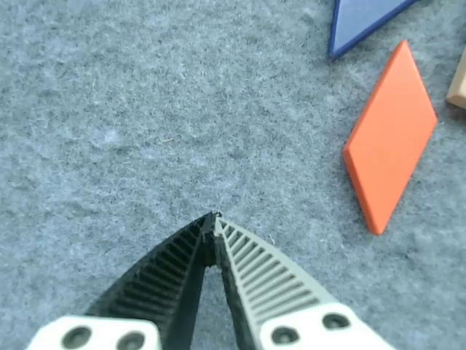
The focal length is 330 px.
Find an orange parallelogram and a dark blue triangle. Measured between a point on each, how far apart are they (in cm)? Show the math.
Orange parallelogram: at (391, 139), depth: about 12.2 cm
Dark blue triangle: at (362, 17), depth: about 12.7 cm
Gap in the image plane: about 4.8 cm
Depth gap = 12.7 - 12.2 = 0.5 cm
Total distance = sqrt(gap in the image plane^2 + depth gap^2) = sqrt(4.8^2 + 0.5^2) = 4.8 cm
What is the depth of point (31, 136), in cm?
14.0
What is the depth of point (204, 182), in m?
0.134
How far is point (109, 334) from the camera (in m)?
0.070
